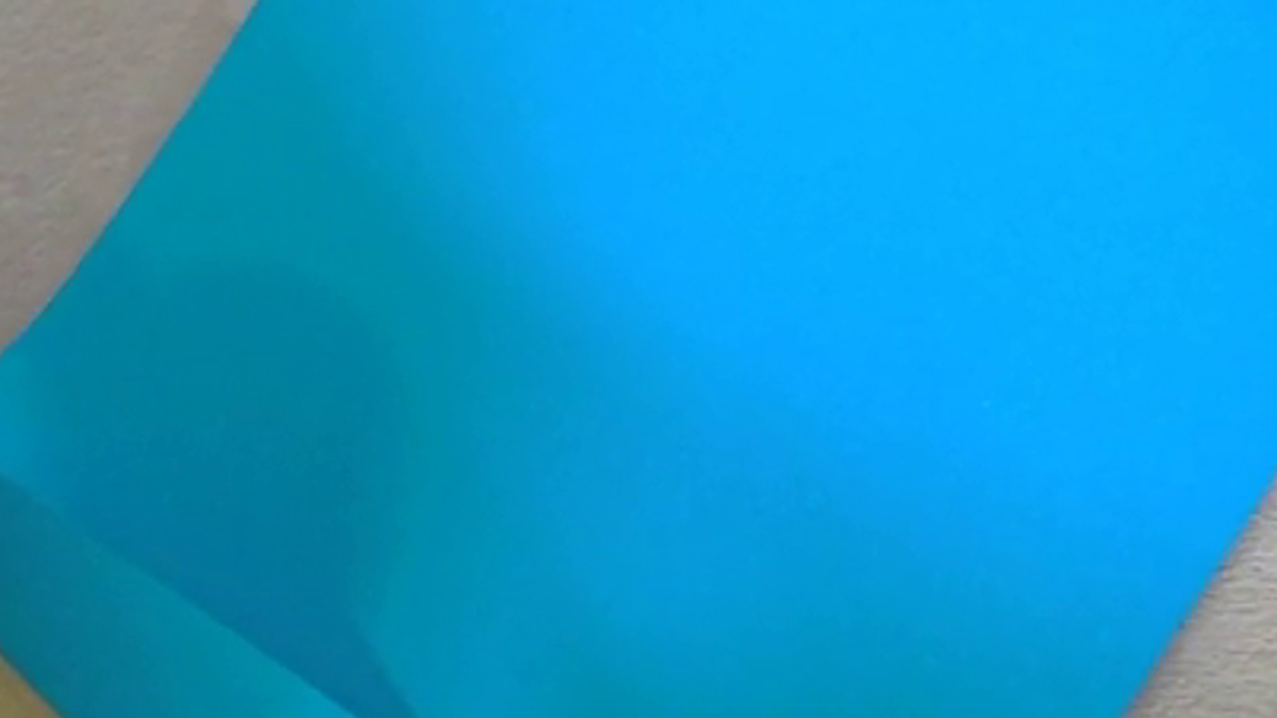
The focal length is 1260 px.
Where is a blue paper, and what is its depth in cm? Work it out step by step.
Pixel: (738, 284)
Opposite edges: (204, 93), (1132, 694)
Size in the image = sqrt((1132 - 204)^2 + (694 - 93)^2) = 1106 px
Real size: about 9.8 cm
Depth = focal length * real size / size in the image = 1260 * 9.8 / 1106 = 11.2 cm
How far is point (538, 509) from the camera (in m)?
0.104
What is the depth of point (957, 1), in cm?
10.1
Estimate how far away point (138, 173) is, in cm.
12.3
